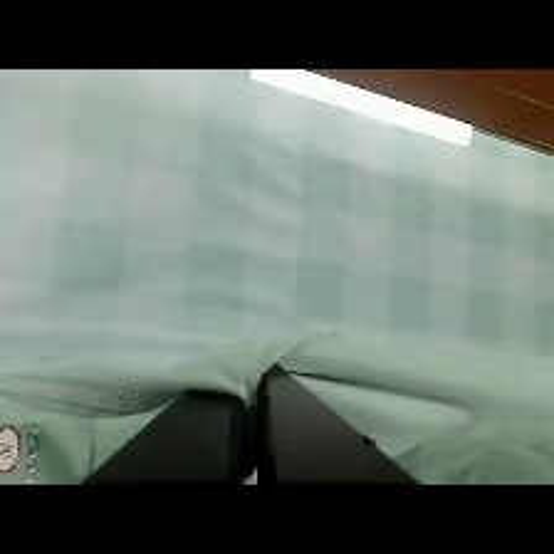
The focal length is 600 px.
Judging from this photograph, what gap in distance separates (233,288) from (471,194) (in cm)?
22.4

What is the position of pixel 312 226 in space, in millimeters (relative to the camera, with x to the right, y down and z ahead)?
(37, -41, 407)

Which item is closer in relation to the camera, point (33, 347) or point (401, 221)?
point (33, 347)

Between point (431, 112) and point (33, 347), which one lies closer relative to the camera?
point (33, 347)

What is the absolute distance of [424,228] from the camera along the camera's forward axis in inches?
17.71

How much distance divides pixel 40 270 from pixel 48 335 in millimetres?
35

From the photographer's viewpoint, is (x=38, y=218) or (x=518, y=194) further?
(x=518, y=194)

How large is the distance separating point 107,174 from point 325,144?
157 mm

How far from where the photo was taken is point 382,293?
0.426m

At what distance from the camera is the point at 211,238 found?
1.226 ft

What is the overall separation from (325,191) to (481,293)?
0.517 ft

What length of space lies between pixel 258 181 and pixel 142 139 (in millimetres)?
80

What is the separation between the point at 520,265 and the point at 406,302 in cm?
12.6

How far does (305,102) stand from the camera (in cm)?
41.6

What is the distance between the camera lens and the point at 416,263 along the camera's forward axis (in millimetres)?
443

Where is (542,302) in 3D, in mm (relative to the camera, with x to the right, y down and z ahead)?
(239, 14, 498)

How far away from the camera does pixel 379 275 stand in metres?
0.427

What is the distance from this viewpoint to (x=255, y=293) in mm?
383

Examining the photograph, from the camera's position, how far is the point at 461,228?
466 mm

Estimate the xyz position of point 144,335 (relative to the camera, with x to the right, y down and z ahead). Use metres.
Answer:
(-0.066, 0.028, 0.345)

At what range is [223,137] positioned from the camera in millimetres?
386
